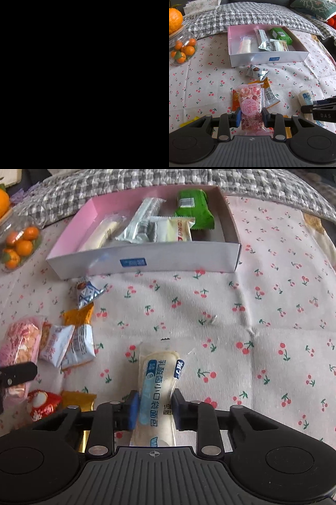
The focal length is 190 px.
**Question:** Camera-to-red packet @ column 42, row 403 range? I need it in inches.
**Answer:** The range from the camera to the red packet @ column 42, row 403 is 6.0 in.

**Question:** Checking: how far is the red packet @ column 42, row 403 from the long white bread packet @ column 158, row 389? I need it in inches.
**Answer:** The actual distance between the red packet @ column 42, row 403 and the long white bread packet @ column 158, row 389 is close to 4.8 in.

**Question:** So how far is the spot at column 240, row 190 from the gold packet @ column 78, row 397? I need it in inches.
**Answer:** Taking depth into account, the spot at column 240, row 190 and the gold packet @ column 78, row 397 are 16.8 in apart.

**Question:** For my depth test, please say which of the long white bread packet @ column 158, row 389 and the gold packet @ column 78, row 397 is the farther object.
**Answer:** Given the long white bread packet @ column 158, row 389 and the gold packet @ column 78, row 397, the farther one from the lens is the gold packet.

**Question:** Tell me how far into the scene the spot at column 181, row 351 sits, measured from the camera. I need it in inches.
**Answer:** Looking through the camera, the spot at column 181, row 351 is about 7.2 in away.

